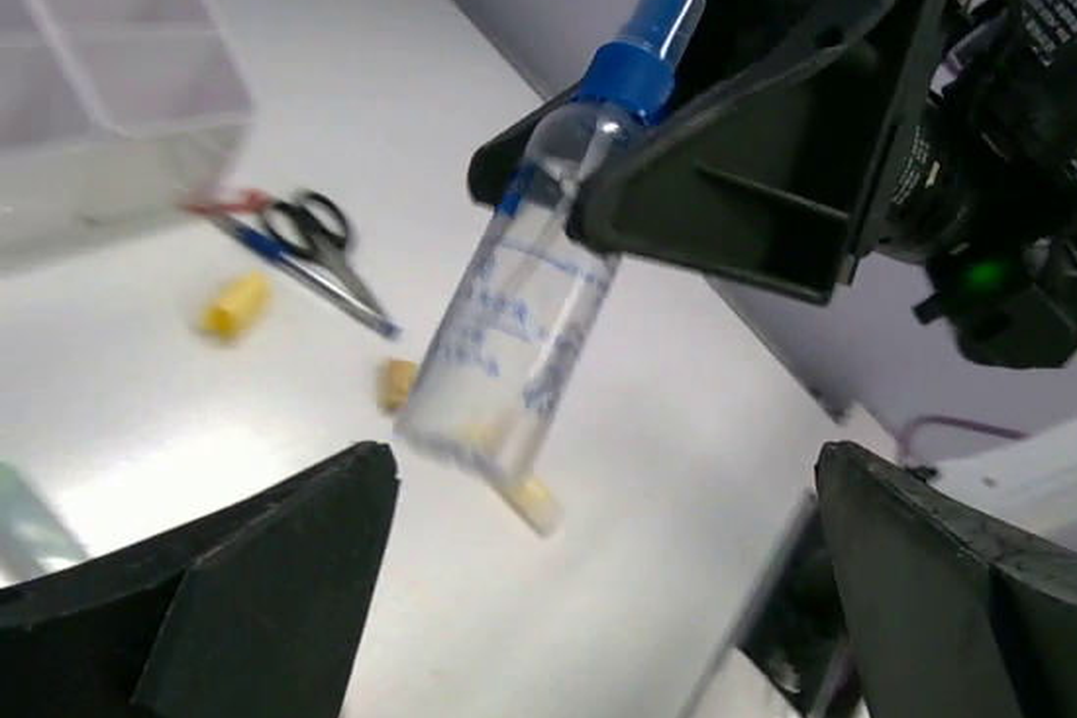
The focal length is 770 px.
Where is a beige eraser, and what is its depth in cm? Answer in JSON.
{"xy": [389, 379], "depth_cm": 48.3}
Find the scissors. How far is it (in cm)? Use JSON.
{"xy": [310, 224], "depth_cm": 52.1}
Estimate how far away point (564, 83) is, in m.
0.864
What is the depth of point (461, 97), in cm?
72.7
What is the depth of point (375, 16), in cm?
71.6
